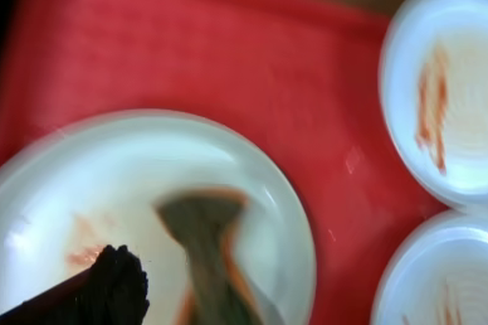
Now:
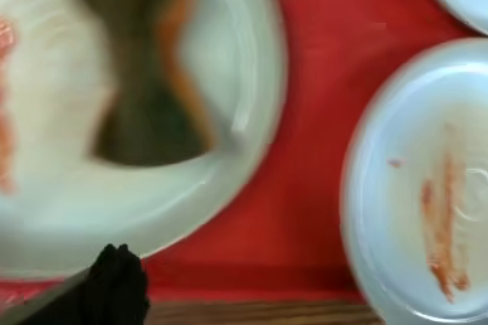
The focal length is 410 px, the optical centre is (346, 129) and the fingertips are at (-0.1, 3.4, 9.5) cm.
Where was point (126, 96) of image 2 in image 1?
[206, 303]
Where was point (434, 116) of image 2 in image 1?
[432, 279]
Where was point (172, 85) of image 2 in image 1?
[237, 287]
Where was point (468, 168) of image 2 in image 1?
[465, 318]
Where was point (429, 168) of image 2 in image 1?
[434, 323]
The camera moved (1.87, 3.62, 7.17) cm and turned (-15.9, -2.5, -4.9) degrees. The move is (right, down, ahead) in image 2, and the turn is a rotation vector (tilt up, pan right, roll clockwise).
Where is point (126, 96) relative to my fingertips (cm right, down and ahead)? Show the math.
In image 1: (206, 303)
Lens distortion: small
Without the rotation = (206, 303) rotated by (15.9, 2.5, 4.9) degrees = (226, 168)
Shift in x = 226 - 126 = 100 px
Pixels from centre = 226 - 346 = -120 px
Depth = (focal length * move right - pixels from centre * move ahead) / shift = (410 * 1.87 - (-120) * 7.17) / 100 = (766.7 - (-860.4)) / 100 = 1627.1 / 100 = 16.3 cm
Right of the camera = (x - centre x) * depth / focal length = (126 - 346) * 16.3 / 410 = -8.7 cm
Down from the camera = (y - centre y) * depth / focal length = (96 - 129) * 16.3 / 410 = -1.3 cm
From the fingertips = (right, down, depth) - fingertips = (-8.7, -1.3, 16.3) - (-0.1, 3.4, 9.5) = (-8.6, -4.7, 6.8) cm
Is that point where the fingertips would close? no
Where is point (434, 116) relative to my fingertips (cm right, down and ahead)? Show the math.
In image 1: (432, 279)
Lens distortion: small
Without the rotation = (432, 279) rotated by (15.9, 2.5, 4.9) degrees = (437, 167)
Shift in y = 167 - 116 = 51 px
Pixels from centre = 167 - 129 = 38 px
Depth = (focal length * move down - pixels from centre * move ahead) / shift = (410 * 3.62 - 38 * 7.17) / 51 = (1484.2 - 272.46) / 51 = 1211.74 / 51 = 23.8 cm
Right of the camera = (x - centre x) * depth / focal length = (434 - 346) * 23.8 / 410 = 5.1 cm
Down from the camera = (y - centre y) * depth / focal length = (116 - 129) * 23.8 / 410 = -0.8 cm
From the fingertips = (right, down, depth) - fingertips = (5.1, -0.8, 23.8) - (-0.1, 3.4, 9.5) = (5.2, -4.2, 14.3) cm
Is that point where the fingertips would close? no
